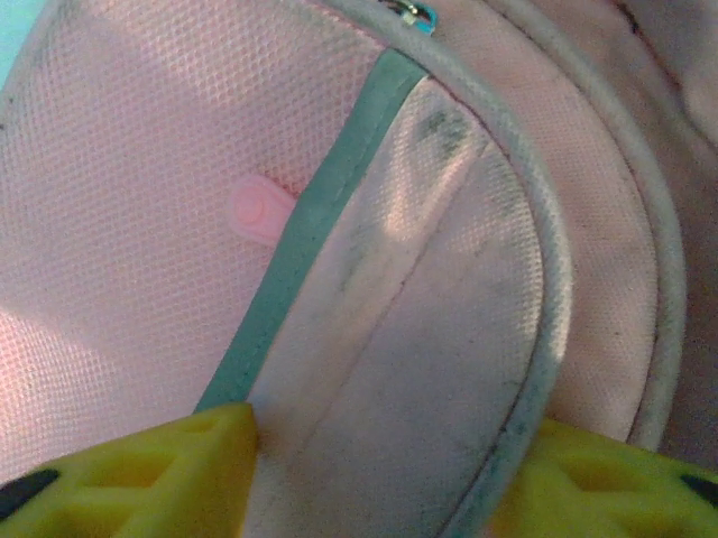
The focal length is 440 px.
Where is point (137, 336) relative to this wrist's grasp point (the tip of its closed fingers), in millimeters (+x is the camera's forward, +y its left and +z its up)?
(8, 53, 18)

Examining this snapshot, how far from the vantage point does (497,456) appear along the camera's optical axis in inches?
2.76

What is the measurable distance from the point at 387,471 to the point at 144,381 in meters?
0.060

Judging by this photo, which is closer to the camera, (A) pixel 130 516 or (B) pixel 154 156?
(A) pixel 130 516

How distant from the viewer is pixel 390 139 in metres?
0.077

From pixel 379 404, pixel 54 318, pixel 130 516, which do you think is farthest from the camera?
pixel 54 318

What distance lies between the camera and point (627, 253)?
0.093m

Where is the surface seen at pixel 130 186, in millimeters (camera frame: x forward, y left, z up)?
(96, 50, 18)

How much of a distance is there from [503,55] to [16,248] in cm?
12.0

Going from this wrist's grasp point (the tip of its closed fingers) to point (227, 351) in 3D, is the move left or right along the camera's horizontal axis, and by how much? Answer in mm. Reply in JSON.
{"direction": "left", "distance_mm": 28}

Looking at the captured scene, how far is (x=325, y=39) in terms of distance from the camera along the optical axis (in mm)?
80

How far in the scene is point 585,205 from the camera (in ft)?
0.304

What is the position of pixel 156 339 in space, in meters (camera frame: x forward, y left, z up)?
(0.100, 0.046, -0.016)

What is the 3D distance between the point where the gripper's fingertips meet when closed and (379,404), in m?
0.016

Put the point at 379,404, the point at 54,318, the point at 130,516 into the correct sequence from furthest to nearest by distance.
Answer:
the point at 54,318
the point at 379,404
the point at 130,516

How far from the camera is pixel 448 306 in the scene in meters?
0.076

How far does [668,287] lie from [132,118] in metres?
0.119

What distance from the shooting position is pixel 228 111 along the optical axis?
87mm

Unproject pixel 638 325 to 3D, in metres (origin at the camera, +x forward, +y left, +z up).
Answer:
(0.091, -0.059, -0.012)

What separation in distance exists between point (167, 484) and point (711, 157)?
5.39 inches

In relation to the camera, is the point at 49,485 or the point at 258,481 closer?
the point at 49,485

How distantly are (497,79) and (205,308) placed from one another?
81 mm

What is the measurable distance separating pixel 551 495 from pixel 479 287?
0.106ft

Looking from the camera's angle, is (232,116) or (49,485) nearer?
(49,485)

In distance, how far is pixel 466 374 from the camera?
74mm

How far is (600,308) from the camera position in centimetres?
9.0
